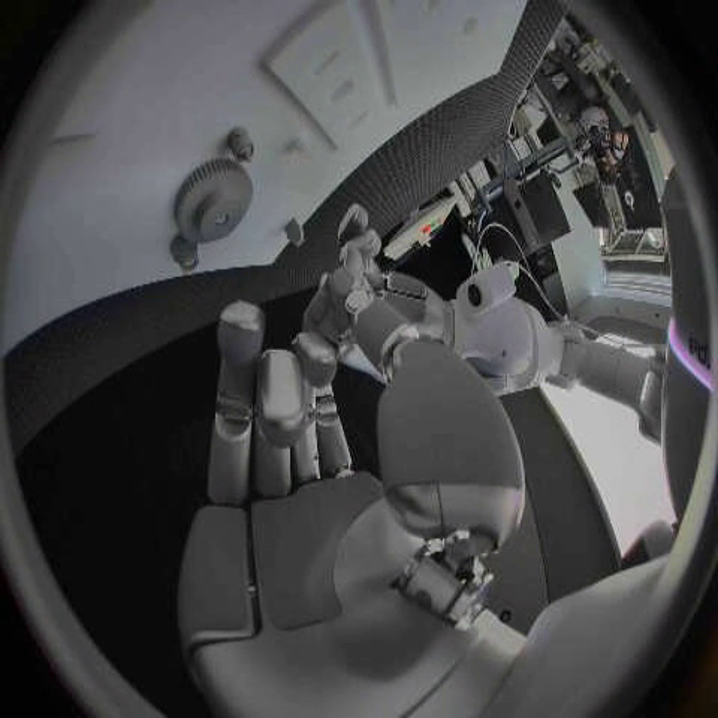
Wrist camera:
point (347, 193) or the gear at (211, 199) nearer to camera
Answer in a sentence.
Measured from the camera, the closer of point (347, 193) and the gear at (211, 199) is the gear at (211, 199).
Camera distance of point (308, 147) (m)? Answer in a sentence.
From the lens, point (308, 147) is about 0.134 m away.
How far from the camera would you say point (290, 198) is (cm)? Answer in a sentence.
Point (290, 198) has a depth from the camera of 18.2 cm.
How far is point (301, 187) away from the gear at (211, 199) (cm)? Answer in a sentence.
Going straight from point (301, 187) to the gear at (211, 199) covers 10.5 cm.
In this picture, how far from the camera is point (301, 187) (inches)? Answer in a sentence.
Seen from the camera, point (301, 187) lies at a depth of 7.0 in.
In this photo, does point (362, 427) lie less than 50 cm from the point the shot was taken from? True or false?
false
